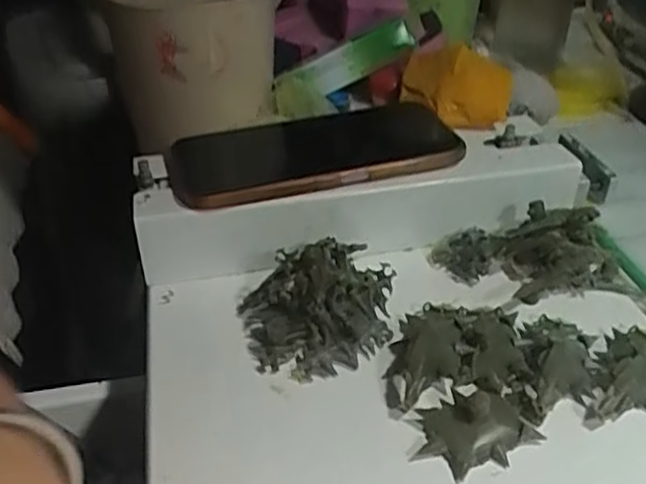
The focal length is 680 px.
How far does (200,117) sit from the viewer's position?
57.2cm

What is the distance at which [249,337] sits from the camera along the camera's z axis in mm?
344

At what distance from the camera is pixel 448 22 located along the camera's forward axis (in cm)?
63.9

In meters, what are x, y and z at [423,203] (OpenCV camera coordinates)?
(0.058, -0.022, 0.392)

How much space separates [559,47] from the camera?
2.053 feet

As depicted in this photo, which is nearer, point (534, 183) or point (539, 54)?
point (534, 183)

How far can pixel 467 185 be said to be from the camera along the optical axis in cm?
39.3

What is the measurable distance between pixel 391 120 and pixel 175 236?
0.214 m

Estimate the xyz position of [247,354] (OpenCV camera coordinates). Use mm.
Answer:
(-37, 55, 332)

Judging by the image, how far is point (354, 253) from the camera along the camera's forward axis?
1.257 feet

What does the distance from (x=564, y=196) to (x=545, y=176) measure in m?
0.020

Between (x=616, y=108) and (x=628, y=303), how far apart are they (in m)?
0.279

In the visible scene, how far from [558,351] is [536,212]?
0.096m

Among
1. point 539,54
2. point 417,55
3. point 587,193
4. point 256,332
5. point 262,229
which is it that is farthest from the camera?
point 539,54

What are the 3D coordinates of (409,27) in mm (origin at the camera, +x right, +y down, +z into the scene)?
(64, -158, 502)

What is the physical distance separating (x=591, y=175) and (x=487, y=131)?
6.9cm

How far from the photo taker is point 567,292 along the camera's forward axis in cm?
36.6

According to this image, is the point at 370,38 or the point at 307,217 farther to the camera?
the point at 370,38

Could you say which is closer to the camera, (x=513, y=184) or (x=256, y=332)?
(x=256, y=332)

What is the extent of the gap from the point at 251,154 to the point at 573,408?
0.259 meters

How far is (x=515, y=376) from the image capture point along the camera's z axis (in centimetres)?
31.4

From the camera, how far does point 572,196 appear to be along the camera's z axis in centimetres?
40.8

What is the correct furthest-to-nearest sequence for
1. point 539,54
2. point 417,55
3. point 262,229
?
1. point 539,54
2. point 417,55
3. point 262,229
